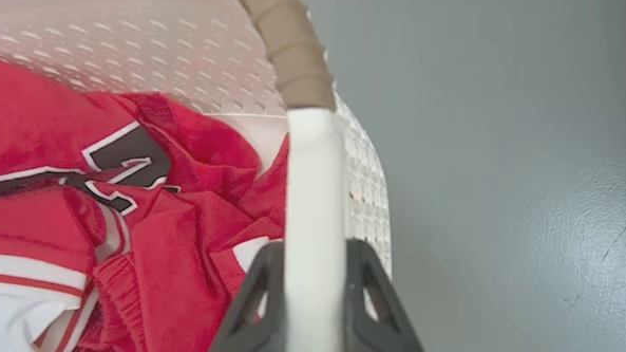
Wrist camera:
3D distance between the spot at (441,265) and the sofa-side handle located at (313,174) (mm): 305
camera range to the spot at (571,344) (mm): 356
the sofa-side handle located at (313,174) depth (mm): 103
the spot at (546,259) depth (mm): 362
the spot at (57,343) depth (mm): 221
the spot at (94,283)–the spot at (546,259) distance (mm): 295
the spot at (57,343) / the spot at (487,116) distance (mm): 313
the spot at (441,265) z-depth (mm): 385
